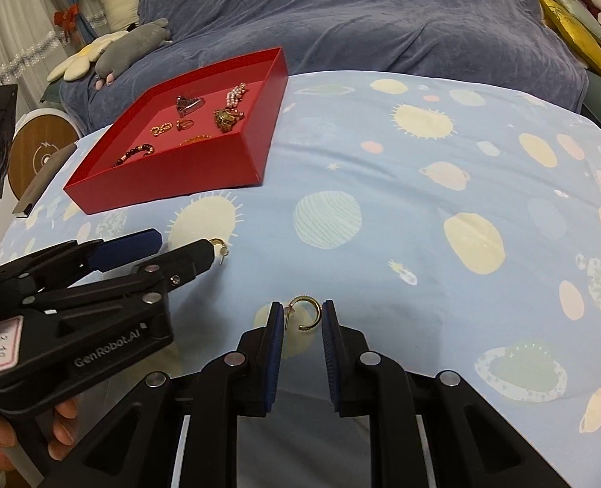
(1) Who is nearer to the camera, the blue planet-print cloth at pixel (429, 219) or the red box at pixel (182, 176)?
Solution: The blue planet-print cloth
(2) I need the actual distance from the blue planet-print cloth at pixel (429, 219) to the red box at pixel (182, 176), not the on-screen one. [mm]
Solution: 190 millimetres
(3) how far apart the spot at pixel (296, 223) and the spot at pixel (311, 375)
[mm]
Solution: 97 millimetres
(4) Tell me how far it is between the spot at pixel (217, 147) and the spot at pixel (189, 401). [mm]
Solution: 159 millimetres
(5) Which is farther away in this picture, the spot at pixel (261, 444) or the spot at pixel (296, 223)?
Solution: The spot at pixel (296, 223)
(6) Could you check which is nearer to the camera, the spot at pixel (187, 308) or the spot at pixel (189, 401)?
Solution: The spot at pixel (189, 401)
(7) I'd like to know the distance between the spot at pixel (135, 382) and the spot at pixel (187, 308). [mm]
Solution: 65 millimetres
